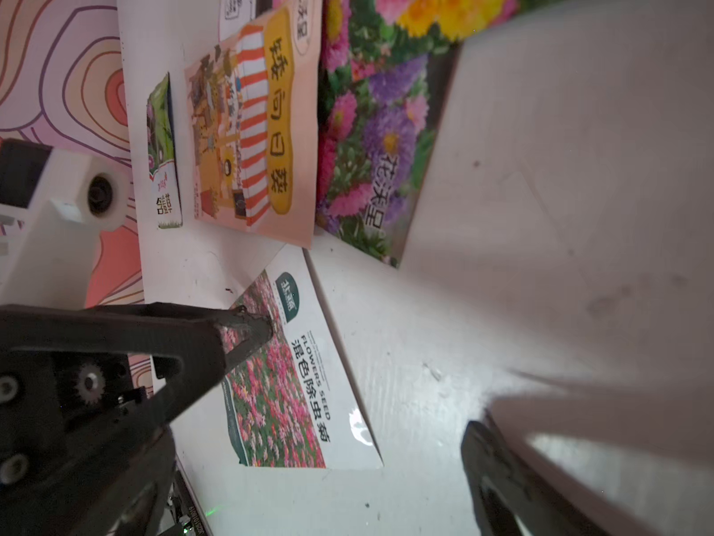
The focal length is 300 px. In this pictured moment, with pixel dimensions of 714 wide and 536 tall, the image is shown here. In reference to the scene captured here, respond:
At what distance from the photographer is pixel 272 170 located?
168mm

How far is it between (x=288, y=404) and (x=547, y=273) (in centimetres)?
16.2

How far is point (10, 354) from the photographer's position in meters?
0.084

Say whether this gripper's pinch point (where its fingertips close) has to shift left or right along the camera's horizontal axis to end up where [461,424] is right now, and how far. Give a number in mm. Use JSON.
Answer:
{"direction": "right", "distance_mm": 47}

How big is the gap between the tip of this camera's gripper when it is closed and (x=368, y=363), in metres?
0.047

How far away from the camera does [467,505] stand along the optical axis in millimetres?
112

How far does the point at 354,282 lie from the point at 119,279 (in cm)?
58.9

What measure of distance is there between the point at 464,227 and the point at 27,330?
146 mm

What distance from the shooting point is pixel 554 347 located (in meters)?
0.090

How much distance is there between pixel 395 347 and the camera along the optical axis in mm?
127

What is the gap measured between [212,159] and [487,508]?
9.72 inches

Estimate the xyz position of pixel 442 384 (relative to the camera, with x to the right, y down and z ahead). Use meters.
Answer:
(0.030, 0.040, 0.114)

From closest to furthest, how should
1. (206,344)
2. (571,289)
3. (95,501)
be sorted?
1. (95,501)
2. (571,289)
3. (206,344)

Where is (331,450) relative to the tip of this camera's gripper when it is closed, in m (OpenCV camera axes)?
(-0.004, 0.043, 0.069)

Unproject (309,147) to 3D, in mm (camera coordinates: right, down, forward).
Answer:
(-25, -56, 147)

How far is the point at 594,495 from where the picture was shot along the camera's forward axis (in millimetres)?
87

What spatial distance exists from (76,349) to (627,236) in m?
0.162

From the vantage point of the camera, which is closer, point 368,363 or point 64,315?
point 64,315

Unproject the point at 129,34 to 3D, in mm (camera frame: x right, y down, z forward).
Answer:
(-328, -313, 392)

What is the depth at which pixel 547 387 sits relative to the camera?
9.2cm

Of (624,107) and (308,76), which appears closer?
(624,107)

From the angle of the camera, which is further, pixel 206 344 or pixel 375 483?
pixel 375 483

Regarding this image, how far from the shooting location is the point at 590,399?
8.6cm

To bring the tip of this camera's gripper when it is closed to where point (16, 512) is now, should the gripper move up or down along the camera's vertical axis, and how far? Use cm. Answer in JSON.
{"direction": "down", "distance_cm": 1.8}

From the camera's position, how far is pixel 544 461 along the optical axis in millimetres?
94

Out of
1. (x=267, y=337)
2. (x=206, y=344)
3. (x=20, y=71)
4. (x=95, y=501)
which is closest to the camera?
(x=95, y=501)

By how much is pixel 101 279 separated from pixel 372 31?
2.042 ft
